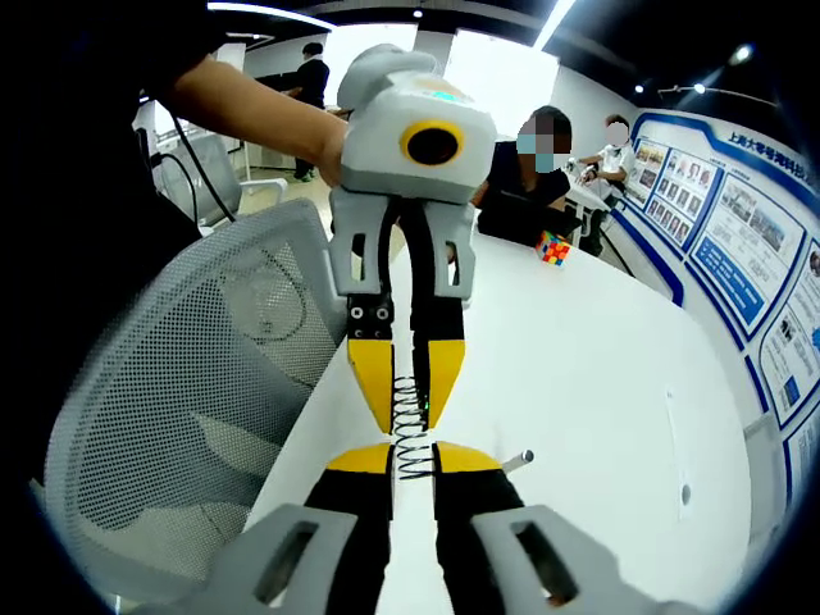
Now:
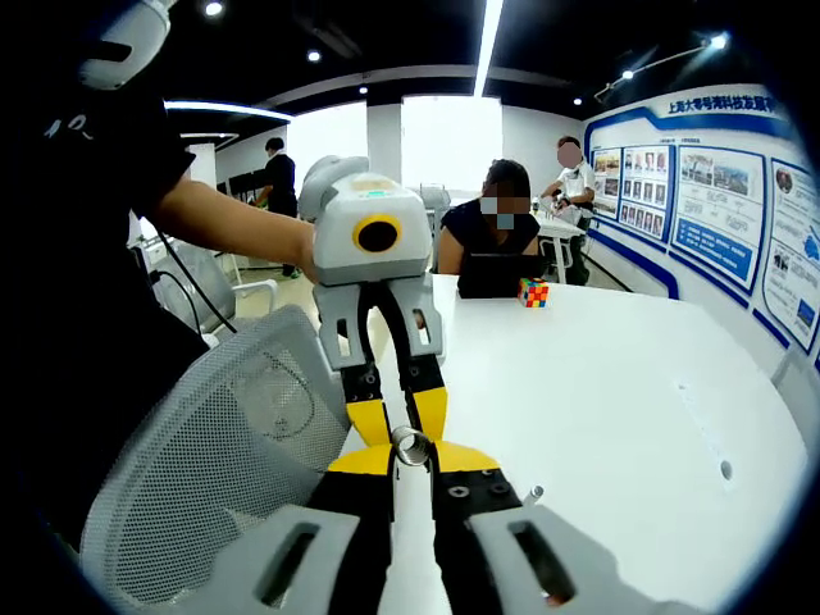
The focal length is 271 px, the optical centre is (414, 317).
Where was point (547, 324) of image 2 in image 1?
[560, 287]
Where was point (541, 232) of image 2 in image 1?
[568, 194]
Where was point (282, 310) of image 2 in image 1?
[290, 203]
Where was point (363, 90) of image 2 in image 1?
[417, 13]
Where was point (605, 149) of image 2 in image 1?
[653, 142]
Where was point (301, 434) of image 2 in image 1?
[287, 341]
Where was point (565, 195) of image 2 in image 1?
[599, 168]
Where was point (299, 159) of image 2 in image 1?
[333, 68]
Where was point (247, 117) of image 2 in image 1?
[287, 21]
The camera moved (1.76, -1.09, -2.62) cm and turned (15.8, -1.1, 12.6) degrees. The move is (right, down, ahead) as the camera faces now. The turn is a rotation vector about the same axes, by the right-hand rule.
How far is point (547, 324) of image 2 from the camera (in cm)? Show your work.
Same point in image 1: (560, 287)
Lens distortion: too large to triangulate
Depth ≈ 53.6 cm
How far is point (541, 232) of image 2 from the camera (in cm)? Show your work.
Same point in image 1: (568, 194)
Lens distortion: too large to triangulate
Depth ≈ 190.3 cm
